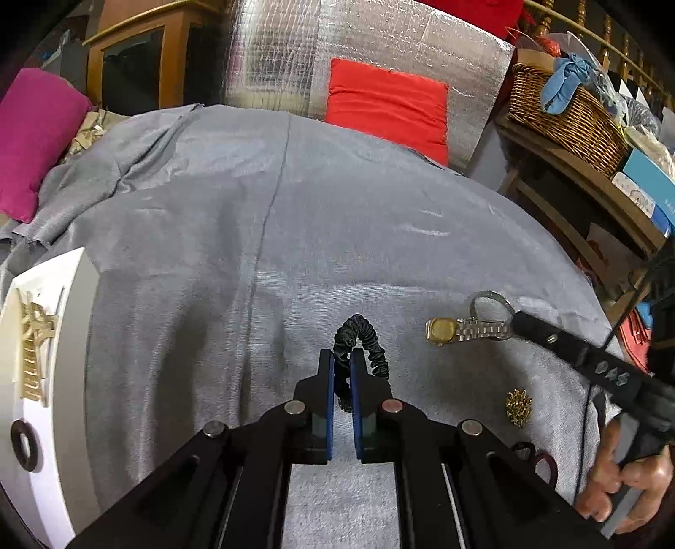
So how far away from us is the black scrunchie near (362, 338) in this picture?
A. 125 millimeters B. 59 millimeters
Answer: A
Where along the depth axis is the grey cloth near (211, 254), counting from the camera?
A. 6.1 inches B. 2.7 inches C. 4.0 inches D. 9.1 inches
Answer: D
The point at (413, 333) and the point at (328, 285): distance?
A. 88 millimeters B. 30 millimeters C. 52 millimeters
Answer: A
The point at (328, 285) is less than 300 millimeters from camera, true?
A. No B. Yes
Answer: B
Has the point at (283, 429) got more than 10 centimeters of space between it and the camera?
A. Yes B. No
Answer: B
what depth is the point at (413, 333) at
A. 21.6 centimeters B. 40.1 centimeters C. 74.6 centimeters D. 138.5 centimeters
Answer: A
